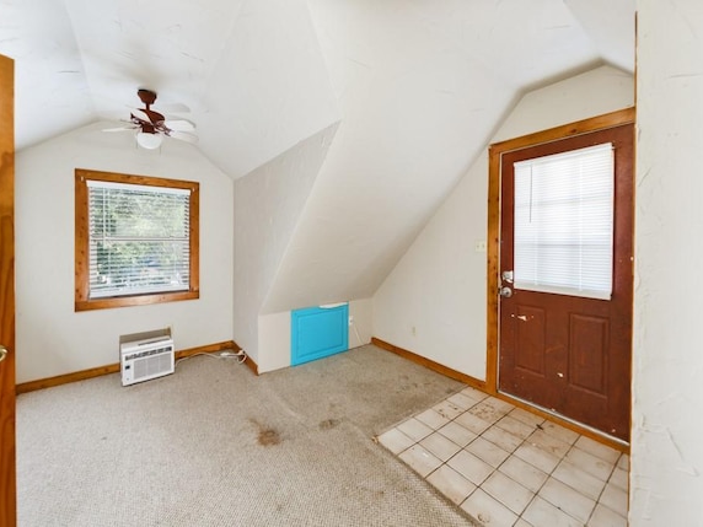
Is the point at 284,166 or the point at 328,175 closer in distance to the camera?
the point at 328,175

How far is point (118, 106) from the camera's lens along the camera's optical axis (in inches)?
100

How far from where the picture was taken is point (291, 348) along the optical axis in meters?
3.23

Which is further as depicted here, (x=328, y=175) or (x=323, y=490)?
(x=328, y=175)

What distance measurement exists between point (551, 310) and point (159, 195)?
389 cm

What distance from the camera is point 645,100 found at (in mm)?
716

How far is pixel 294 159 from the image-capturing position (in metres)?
2.33

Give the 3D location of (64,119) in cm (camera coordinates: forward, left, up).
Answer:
(245, 240, 120)

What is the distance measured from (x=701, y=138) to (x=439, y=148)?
1869 mm

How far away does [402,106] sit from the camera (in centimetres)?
196

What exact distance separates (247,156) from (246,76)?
1.02 m

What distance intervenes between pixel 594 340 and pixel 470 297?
93cm

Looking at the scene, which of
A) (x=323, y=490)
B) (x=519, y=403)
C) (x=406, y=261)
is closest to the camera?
(x=323, y=490)

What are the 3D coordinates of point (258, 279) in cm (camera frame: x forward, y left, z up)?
(300, 94, -16)

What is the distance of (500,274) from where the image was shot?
2.56 meters

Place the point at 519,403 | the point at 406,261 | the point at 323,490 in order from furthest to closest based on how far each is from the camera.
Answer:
the point at 406,261 > the point at 519,403 > the point at 323,490

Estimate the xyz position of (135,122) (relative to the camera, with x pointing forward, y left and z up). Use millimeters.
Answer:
(2102, 1538, 1007)

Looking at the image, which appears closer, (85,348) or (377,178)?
(377,178)

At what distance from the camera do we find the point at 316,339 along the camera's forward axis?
3.42m

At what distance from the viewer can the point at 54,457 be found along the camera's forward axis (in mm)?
1836

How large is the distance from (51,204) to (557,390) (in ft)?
14.9

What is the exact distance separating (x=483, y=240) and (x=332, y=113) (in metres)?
1.69

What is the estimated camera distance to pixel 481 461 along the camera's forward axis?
1.89 m
